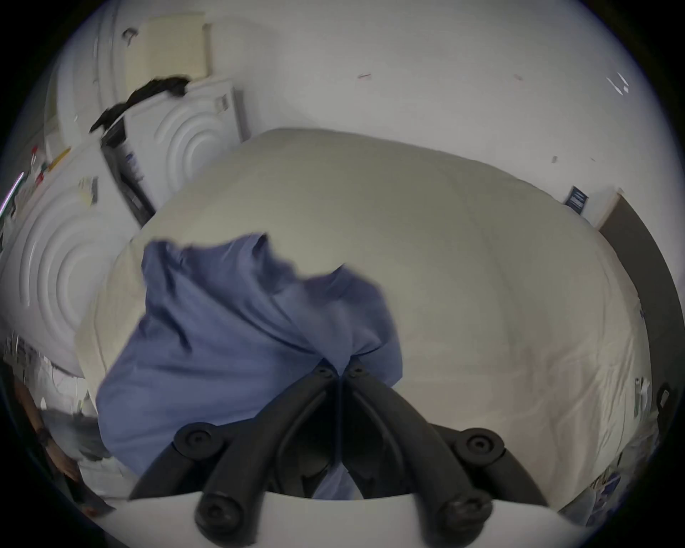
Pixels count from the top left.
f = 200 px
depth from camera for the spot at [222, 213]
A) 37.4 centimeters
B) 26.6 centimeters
A)
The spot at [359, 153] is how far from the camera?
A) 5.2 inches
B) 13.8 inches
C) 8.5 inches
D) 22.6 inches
D)
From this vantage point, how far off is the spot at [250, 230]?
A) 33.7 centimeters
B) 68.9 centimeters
A)
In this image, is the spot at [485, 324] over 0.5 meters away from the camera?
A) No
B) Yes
A)
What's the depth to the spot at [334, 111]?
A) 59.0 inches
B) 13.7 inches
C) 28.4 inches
C)
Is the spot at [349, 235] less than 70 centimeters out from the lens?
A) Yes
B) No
A)
